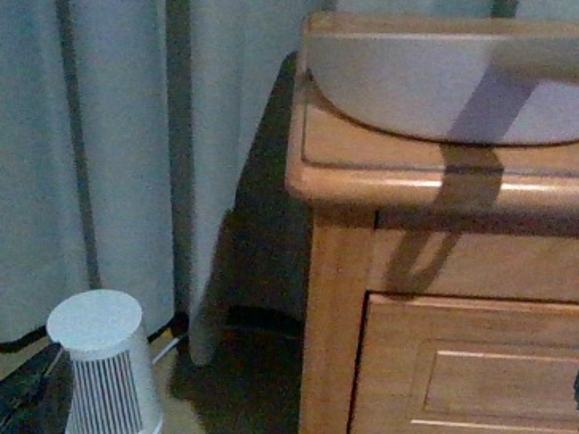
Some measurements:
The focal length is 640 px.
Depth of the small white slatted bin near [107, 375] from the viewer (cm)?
70.9 centimeters

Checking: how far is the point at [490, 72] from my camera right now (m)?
0.357 meters

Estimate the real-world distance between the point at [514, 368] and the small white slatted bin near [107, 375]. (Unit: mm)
461 millimeters

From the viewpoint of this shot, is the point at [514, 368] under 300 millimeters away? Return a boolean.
False

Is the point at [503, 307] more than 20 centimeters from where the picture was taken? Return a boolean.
True

